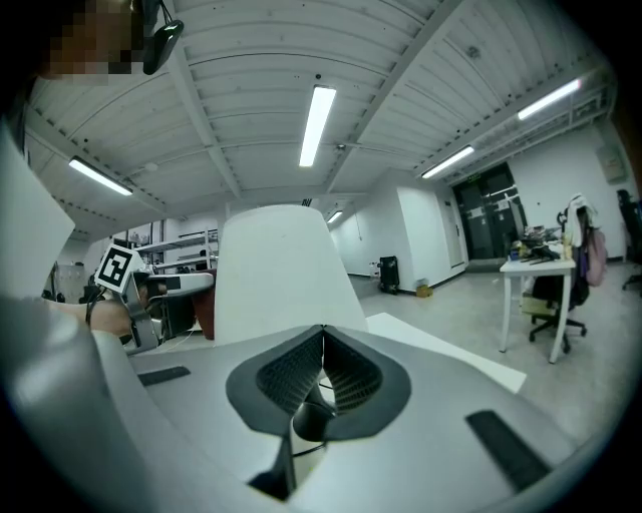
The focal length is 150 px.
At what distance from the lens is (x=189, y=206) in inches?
108.13

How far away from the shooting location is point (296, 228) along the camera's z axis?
6.25 inches

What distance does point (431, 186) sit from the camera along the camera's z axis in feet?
10.819

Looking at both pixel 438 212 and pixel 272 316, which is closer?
pixel 272 316

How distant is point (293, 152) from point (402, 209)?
7.965ft

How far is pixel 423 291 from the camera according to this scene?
8.757 ft

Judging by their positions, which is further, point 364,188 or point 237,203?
point 364,188

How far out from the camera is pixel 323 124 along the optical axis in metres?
1.342

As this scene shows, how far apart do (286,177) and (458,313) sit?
12.970 feet

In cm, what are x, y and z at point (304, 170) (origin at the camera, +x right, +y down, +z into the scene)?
(-37.5, -168.5, 284.9)

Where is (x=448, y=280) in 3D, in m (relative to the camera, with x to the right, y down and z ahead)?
(3.217, 0.678, 3.201)

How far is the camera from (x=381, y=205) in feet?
11.583

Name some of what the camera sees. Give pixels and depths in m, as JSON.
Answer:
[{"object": "shade", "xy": [277, 270], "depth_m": 0.139}]

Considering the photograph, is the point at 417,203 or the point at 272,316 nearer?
the point at 272,316

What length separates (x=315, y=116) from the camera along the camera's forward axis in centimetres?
122.3

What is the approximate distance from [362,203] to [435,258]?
2.454m

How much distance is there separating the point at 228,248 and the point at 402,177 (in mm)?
3916

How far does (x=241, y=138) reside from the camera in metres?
1.694
